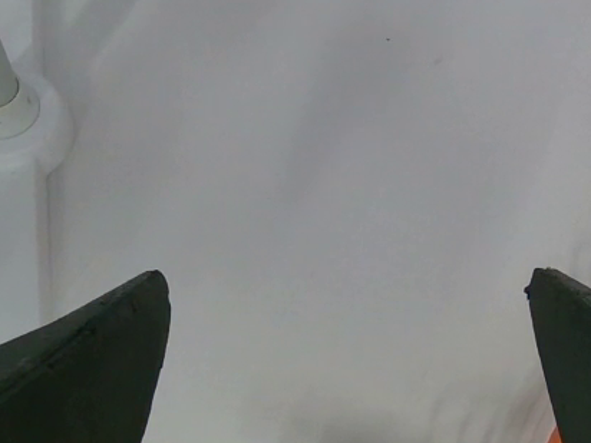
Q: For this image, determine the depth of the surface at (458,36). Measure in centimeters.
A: 40.0cm.
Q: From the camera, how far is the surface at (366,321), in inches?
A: Approximately 12.6in.
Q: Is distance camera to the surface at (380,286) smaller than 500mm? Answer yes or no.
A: yes
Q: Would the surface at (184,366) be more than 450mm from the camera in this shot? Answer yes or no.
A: no
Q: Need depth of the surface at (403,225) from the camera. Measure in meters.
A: The camera is 0.342m from the surface at (403,225).
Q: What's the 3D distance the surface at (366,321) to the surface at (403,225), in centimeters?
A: My estimate is 6.0cm.
